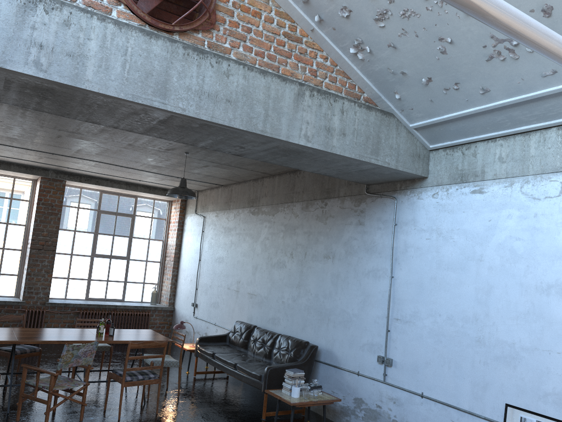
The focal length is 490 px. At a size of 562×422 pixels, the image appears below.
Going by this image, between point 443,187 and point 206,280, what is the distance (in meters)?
6.87

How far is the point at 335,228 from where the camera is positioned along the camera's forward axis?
7.61m

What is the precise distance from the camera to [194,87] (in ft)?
14.8

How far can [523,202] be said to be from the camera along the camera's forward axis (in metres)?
5.04

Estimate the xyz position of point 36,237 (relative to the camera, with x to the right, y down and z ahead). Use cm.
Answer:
(-565, 60, 1124)

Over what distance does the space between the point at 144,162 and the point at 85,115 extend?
473 cm

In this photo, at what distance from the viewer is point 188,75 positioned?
14.7 feet

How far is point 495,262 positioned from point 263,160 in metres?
2.90

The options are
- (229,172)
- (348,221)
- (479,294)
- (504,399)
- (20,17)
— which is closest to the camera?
(20,17)

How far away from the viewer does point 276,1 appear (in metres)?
5.16

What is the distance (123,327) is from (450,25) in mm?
10498

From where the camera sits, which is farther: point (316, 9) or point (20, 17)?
point (316, 9)

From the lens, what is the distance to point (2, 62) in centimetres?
368

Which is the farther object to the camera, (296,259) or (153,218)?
(153,218)

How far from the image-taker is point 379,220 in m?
6.80

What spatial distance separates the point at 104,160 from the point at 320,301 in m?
5.20

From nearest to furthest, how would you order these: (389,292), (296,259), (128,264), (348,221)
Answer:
(389,292), (348,221), (296,259), (128,264)

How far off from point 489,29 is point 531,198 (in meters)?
1.78

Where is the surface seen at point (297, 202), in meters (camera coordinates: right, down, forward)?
(0.30, -0.15, 8.60)

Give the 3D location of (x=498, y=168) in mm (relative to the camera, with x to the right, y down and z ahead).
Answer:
(2384, -467, 5345)

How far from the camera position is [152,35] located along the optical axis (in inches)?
170

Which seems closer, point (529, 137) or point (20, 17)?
point (20, 17)

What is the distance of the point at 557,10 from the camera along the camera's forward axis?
151 inches
